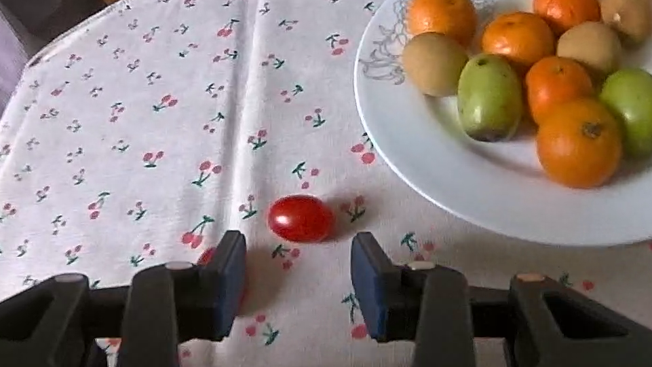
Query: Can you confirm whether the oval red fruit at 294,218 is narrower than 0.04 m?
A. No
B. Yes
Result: B
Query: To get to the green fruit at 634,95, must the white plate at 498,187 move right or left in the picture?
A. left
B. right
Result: B
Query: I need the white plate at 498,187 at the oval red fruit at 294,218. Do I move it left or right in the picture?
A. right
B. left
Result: B
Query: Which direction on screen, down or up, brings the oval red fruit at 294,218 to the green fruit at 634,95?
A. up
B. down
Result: A
